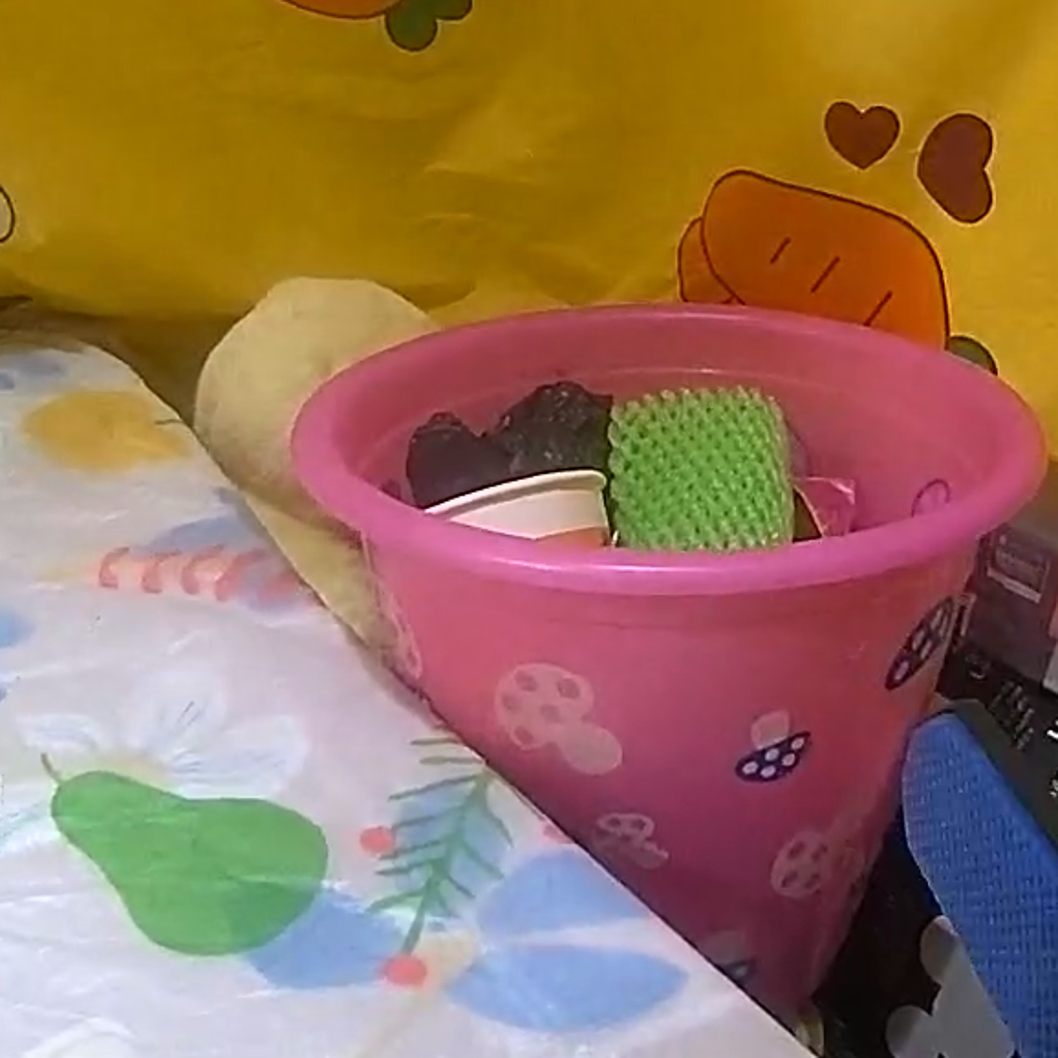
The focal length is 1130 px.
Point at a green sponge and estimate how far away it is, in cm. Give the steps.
Pixel: (692, 462)
Endpoints: (608, 469), (791, 469)
Apparent size = 791 - 608 = 183 px
True size: about 6.2 cm
Distance from the camera = focal length * true size / apparent size = 1130 * 6.2 / 183 = 38.3 cm
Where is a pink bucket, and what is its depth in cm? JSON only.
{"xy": [712, 718], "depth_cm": 28.4}
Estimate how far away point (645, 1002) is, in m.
0.230
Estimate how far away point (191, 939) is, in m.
0.250
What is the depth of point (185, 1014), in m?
0.228
